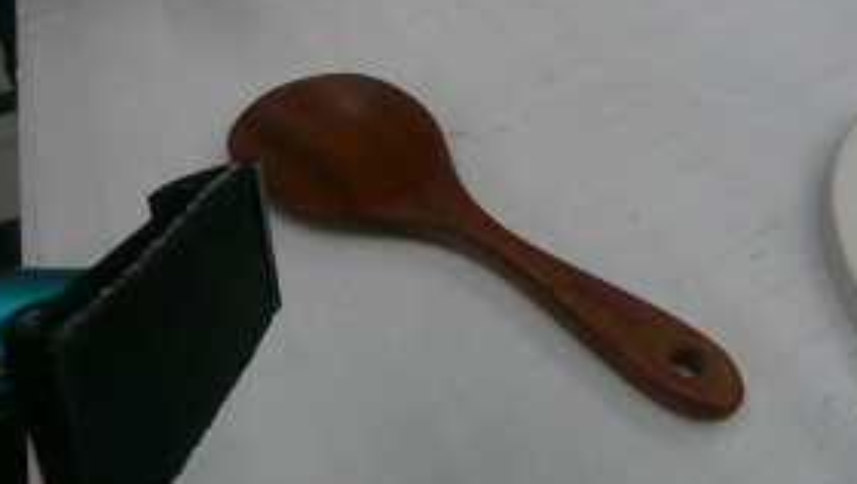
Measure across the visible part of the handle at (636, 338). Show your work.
Physical size ≈ 10.6 cm
Opposite edges: (453, 216), (738, 406)
Apparent size = √((738 - 453)² + (406 - 216)²) = 343 px
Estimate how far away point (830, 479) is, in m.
0.172
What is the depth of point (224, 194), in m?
0.076
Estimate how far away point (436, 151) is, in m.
0.253
